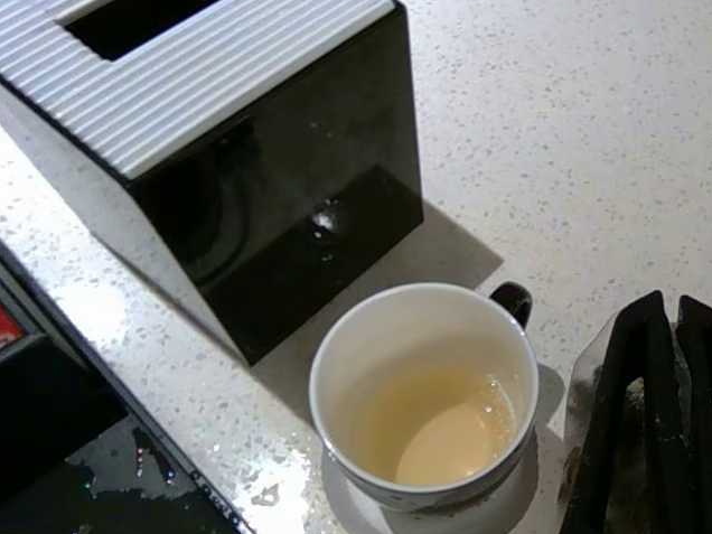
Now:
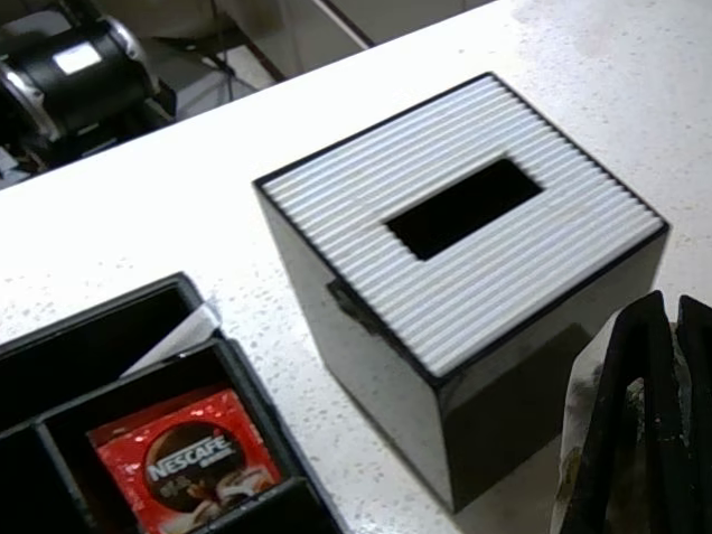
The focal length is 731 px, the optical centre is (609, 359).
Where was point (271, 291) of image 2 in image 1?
[14, 159]
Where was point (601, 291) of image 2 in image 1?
[332, 85]
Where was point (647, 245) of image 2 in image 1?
[381, 29]
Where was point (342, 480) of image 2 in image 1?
[122, 347]
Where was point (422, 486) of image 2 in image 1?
[213, 343]
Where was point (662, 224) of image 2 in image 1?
[395, 5]
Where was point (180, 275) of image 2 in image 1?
out of view
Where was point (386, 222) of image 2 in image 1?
[64, 23]
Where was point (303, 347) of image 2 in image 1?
[63, 216]
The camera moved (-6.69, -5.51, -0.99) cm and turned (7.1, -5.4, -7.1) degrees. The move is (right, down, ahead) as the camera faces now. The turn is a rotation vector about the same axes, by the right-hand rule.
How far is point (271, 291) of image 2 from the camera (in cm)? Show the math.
Same point in image 1: (14, 159)
Lens distortion: too large to triangulate
Estimated depth ≈ 46.1 cm
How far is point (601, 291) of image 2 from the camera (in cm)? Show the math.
Same point in image 1: (332, 85)
Lens distortion: small
With the camera's turn undone = (332, 85) rotated by (-7.1, 5.4, 7.1) degrees = (445, 165)
Shift in x = 445 − 601 = -156 px
Pixels from centre = 445 − 609 = -164 px
Depth = (focal length × move right − pixels from centre × move ahead) ÷ shift = (731 × (-6.69) − (-164) × (-0.99)) ÷ (-156) = (-4890.39 − 162.36) ÷ (-156) = -5052.75 ÷ (-156) = 32.4 cm
